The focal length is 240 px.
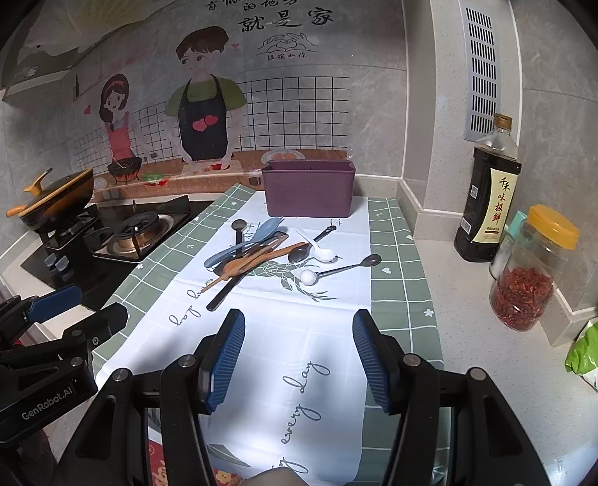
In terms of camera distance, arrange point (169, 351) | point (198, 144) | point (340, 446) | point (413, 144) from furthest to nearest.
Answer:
point (198, 144), point (413, 144), point (169, 351), point (340, 446)

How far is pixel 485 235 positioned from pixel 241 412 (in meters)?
0.441

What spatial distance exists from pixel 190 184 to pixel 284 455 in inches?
28.55

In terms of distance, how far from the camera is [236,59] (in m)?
0.472

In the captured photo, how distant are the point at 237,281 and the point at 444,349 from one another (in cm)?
29.5

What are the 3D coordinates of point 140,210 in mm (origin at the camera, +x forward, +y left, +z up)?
(613, 485, 103)

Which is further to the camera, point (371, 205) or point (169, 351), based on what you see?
point (371, 205)

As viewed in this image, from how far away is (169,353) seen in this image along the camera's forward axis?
9.15 inches

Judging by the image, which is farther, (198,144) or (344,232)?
(198,144)

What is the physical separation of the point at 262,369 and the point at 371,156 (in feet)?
1.767

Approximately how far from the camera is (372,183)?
23.12 inches

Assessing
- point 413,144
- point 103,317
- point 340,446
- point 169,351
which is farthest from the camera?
point 413,144

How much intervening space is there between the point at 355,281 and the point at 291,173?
0.249m

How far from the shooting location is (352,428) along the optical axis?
0.164 meters

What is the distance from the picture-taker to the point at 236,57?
469 mm

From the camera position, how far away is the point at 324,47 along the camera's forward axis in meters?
0.431

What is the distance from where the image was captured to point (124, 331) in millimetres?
250

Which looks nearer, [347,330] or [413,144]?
[347,330]

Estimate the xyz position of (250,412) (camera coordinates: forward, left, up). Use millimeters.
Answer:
(181, 45, -159)

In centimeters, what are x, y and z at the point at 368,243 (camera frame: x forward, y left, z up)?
(41.9, -12.4, -0.1)

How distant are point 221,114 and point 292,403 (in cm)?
65.8

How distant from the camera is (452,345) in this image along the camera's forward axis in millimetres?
226

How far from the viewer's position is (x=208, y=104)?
549 mm
